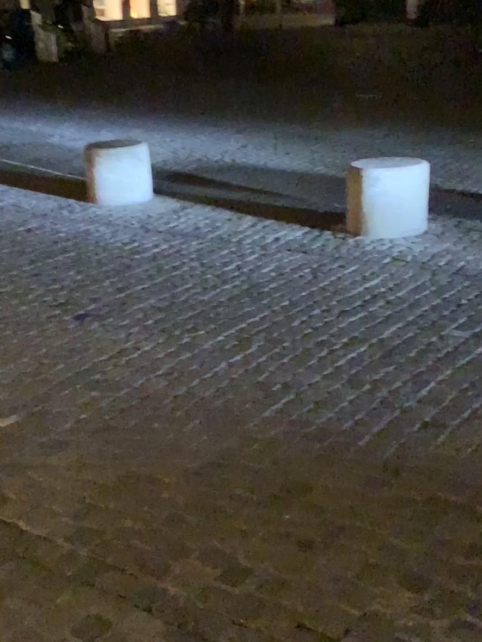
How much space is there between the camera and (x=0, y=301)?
14.6 feet

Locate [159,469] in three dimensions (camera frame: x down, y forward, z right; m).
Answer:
(0.48, 2.80, -0.26)

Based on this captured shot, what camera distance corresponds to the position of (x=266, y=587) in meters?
2.23

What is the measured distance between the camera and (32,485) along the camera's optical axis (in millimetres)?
2736

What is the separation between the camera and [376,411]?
10.2 feet

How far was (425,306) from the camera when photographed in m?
4.20

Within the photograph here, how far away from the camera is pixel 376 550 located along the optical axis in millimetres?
2356

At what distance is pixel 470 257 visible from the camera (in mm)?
5068

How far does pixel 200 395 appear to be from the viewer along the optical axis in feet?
10.8

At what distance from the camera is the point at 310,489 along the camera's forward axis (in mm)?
2652

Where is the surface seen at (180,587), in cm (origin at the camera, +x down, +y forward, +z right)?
(70, 224, -16)

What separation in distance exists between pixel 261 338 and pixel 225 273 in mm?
1051

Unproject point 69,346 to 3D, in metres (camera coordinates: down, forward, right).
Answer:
(0.11, 3.82, -0.76)
